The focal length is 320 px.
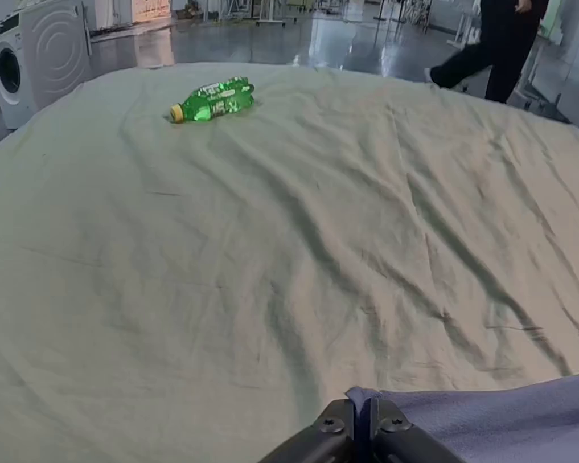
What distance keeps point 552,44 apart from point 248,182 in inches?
148.46

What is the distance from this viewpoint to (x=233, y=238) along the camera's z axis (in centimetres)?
32.7

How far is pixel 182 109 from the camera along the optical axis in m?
0.546

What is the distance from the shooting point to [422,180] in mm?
411

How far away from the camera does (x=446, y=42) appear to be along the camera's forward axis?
4.501 meters

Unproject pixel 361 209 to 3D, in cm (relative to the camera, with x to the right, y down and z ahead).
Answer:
(8.0, -2.5, 35.9)

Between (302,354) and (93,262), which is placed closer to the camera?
(302,354)

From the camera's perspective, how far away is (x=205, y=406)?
205 mm

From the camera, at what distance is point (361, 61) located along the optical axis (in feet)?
9.888

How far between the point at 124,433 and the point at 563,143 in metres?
0.983

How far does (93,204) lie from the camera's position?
37.8 centimetres

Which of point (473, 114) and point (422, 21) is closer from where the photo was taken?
point (473, 114)

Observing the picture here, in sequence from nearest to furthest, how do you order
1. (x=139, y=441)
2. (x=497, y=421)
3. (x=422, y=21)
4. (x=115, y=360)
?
(x=497, y=421) < (x=139, y=441) < (x=115, y=360) < (x=422, y=21)

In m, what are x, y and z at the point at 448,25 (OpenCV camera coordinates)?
(2.855, -4.172, 5.041)

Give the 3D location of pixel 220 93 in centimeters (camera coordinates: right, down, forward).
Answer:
(-13.4, -25.3, 56.5)

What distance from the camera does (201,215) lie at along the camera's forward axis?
1.161 ft

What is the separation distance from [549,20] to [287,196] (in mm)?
3989

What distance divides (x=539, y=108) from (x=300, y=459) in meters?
3.785

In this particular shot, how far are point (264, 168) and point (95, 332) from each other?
10.90 inches

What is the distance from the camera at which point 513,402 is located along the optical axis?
0.152 m

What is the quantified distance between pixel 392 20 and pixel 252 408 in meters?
6.987

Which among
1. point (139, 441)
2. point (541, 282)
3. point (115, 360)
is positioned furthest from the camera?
point (541, 282)

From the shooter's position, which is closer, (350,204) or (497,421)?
(497,421)
